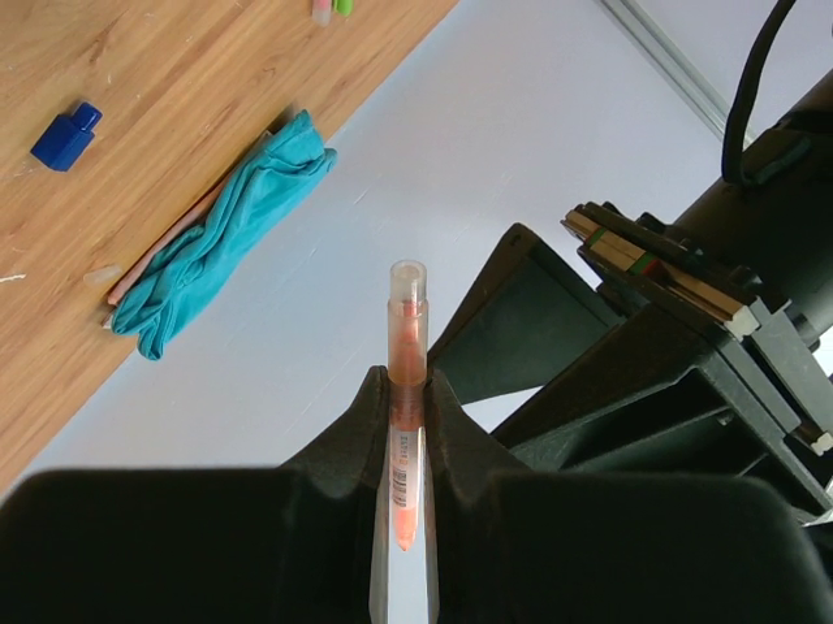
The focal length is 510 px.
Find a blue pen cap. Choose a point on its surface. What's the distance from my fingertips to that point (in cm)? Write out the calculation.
Where the fingertips would meet: at (390, 375), depth: about 14.9 cm
Blue pen cap: at (68, 135), depth: about 22.6 cm
Ahead = object depth - fingertip depth = 22.6 - 14.9 = 7.7 cm
Right of the fingertips: about -14.9 cm
Down from the fingertips: about -9.8 cm
Total distance = sqrt(ahead^2 + right^2 + down^2) = sqrt(7.7^2 + (-14.9)^2 + (-9.8)^2) = 19.4 cm
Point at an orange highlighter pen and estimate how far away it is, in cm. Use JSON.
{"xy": [409, 304], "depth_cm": 11.3}
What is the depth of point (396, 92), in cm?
75.4
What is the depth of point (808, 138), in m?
0.147
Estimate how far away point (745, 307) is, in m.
0.120
